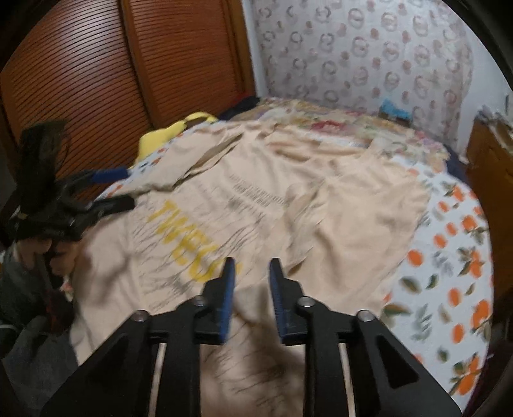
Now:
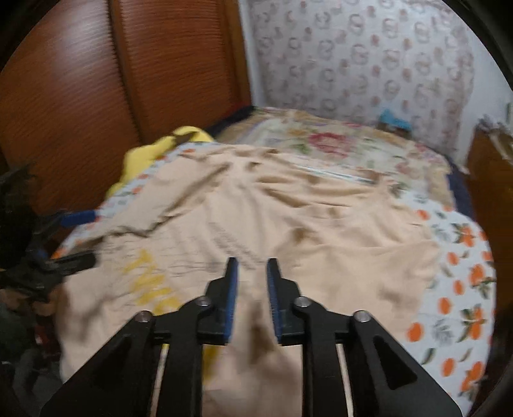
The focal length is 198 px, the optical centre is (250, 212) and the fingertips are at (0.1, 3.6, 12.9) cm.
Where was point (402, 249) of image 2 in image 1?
[393, 189]
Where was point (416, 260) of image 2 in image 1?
[407, 197]
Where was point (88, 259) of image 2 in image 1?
[124, 201]
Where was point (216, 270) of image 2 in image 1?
[237, 209]
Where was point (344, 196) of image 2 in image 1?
[342, 155]
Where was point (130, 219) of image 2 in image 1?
[155, 178]
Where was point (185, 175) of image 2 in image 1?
[203, 144]
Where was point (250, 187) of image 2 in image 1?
[262, 149]
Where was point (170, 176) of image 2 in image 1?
[189, 145]
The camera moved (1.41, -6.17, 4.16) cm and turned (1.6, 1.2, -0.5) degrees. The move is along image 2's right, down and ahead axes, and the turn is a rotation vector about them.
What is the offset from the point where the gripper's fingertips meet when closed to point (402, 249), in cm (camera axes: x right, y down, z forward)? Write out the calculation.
Match in image 1: (393, 189)
Lens distortion: too large to triangulate
Depth ≈ 17.0 cm
Right of the camera ≈ 16.8 cm
Down from the camera ≈ 4.1 cm
Offset = (right, down, depth) - fingertips = (16.8, 4.1, 17.0) - (0.1, 3.6, 12.9) = (16.7, 0.5, 4.1) cm
If I closed now, would that point be between the fingertips? no
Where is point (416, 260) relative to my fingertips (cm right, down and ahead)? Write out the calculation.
Match in image 1: (407, 197)
Lens distortion: too large to triangulate
Depth ≈ 14.9 cm
Right of the camera ≈ 17.5 cm
Down from the camera ≈ 5.1 cm
Offset = (right, down, depth) - fingertips = (17.5, 5.1, 14.9) - (0.1, 3.6, 12.9) = (17.4, 1.5, 2.0) cm
If I closed now, would that point be between the fingertips? no
